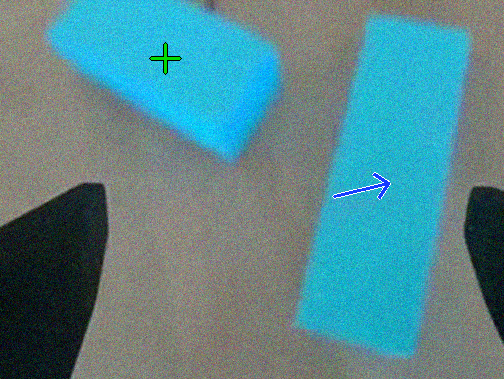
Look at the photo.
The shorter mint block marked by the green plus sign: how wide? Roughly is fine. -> 4 centimetres
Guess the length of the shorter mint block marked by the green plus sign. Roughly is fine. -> 7 centimetres
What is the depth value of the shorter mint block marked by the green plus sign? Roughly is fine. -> 18 centimetres
